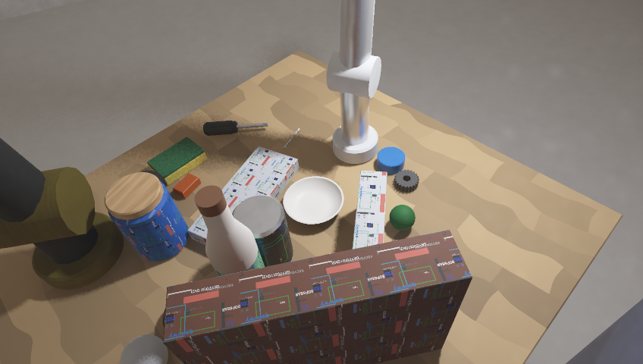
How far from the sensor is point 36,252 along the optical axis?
0.64 metres

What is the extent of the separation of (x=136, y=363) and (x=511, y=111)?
1743 mm

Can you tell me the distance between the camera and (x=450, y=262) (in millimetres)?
398

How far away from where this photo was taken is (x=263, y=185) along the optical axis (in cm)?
70.8

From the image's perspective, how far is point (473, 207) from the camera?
678 millimetres

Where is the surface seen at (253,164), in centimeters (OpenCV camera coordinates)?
(-12.3, -3.2, 74.3)

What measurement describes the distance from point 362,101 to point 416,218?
8.31 inches

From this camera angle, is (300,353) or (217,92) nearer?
(300,353)

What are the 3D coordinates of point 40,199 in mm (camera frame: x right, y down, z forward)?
(-363, 23, 530)

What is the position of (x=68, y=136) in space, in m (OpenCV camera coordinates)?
(-1.164, -0.208, 1.886)

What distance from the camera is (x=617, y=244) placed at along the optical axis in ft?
4.36

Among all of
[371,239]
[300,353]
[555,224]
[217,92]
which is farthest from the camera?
[217,92]

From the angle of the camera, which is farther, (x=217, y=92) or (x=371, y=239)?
(x=217, y=92)

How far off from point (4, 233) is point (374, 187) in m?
0.50

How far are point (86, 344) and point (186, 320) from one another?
0.30m

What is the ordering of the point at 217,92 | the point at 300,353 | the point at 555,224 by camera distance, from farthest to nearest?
the point at 217,92
the point at 555,224
the point at 300,353

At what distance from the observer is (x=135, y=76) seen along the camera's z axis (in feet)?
7.12

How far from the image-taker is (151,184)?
0.59 m

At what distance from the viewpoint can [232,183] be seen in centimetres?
71.5

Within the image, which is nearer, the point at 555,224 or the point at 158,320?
the point at 158,320

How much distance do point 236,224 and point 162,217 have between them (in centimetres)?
17.9

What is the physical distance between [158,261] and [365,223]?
1.113 ft

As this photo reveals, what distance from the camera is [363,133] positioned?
73.0 cm
